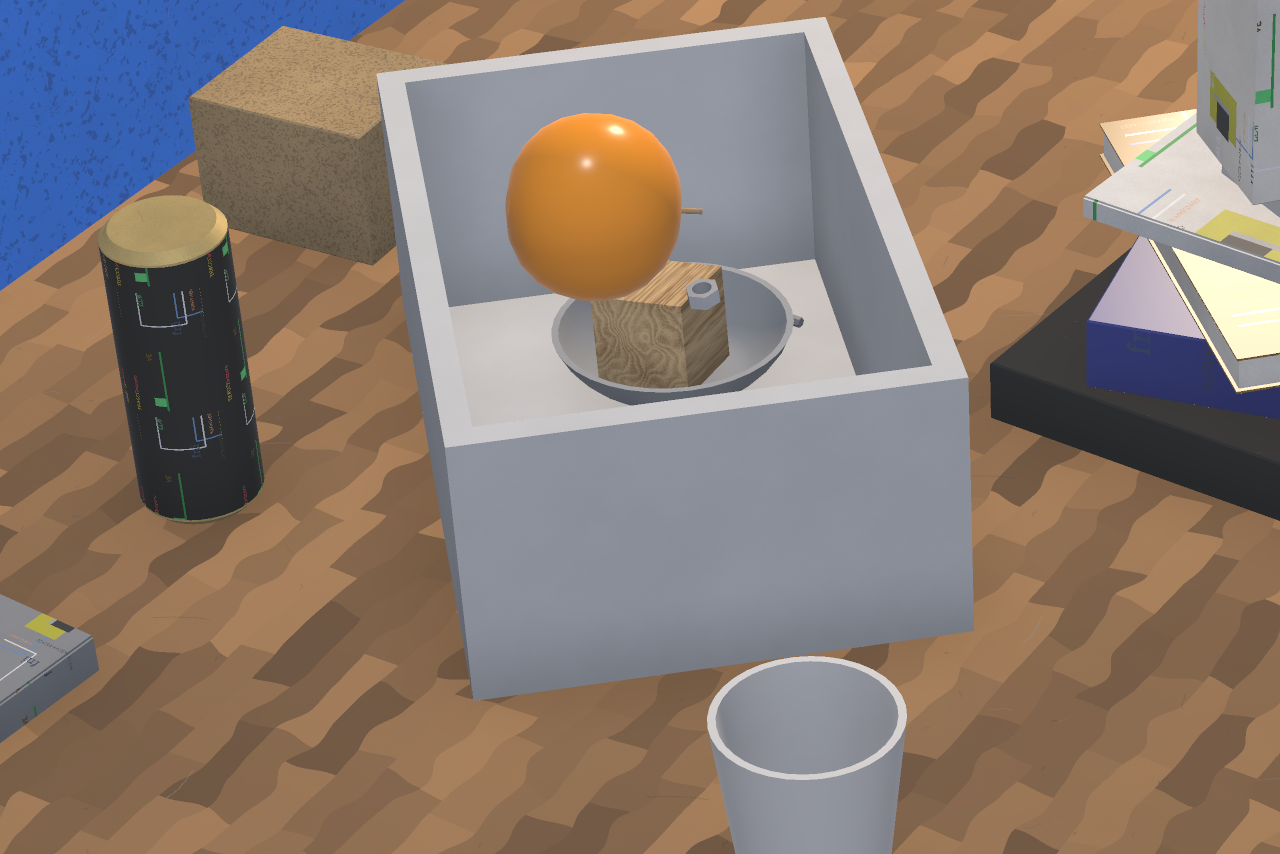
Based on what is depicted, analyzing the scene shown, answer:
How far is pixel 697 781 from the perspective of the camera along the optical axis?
148.3 cm

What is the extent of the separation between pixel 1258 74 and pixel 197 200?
1.420 ft

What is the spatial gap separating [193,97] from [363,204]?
0.10 m

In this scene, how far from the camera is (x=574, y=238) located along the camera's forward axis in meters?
1.62

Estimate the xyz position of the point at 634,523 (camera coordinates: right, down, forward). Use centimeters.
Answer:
(-0.2, 3.7, 149.8)

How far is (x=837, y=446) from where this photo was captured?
4.895 ft

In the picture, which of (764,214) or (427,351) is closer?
(427,351)

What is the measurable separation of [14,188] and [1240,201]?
0.78 meters

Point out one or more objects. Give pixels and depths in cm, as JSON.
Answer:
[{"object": "can", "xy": [182, 358], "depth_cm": 159.7}, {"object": "block", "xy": [661, 332], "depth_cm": 166.3}]

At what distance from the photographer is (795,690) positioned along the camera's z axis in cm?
139.8

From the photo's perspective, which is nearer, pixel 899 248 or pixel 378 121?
pixel 899 248

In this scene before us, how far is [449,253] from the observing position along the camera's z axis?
1.76 m

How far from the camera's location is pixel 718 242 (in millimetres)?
1774

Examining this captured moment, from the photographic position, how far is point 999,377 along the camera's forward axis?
65.29 inches

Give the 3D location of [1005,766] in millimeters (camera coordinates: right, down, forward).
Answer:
(138, 128, 1478)

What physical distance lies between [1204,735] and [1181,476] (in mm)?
165

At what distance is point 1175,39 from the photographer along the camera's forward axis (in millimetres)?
1943

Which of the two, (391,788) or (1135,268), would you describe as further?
(1135,268)
